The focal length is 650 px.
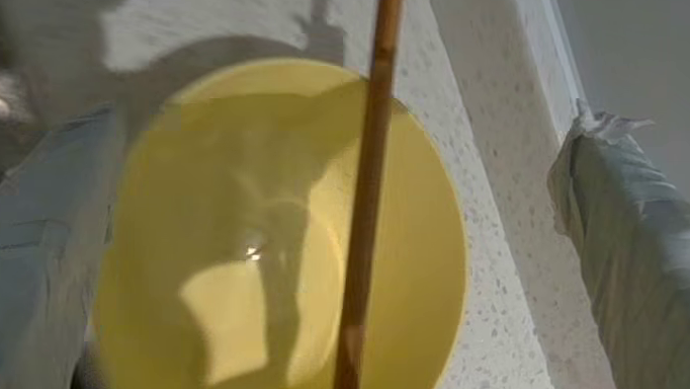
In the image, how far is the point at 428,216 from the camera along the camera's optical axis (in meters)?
0.22

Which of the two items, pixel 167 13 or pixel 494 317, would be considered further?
pixel 494 317

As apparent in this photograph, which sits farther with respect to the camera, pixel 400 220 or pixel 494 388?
pixel 494 388

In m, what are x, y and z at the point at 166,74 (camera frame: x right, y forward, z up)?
(-0.061, 0.216, 0.041)

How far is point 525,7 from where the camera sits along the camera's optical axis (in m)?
0.26

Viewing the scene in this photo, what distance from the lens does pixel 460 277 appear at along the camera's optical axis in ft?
0.72

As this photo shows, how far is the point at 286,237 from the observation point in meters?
0.23

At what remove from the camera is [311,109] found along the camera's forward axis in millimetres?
209

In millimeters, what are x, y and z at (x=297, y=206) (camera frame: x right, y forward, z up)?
(-17, 229, -4)

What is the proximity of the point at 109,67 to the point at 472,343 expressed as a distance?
0.607ft

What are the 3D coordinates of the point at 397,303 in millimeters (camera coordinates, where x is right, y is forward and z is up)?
(17, 223, -36)

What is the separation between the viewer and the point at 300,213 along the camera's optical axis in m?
0.23

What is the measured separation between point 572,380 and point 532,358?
0.73 inches

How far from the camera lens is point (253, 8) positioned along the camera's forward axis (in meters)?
0.23

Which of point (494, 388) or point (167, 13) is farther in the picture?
point (494, 388)

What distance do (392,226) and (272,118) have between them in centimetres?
5.4

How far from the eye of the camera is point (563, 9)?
27.9 cm

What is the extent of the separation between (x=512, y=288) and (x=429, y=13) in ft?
0.41

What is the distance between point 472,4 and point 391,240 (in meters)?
0.10

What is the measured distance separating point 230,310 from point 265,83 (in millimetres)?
79

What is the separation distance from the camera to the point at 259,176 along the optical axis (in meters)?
0.22
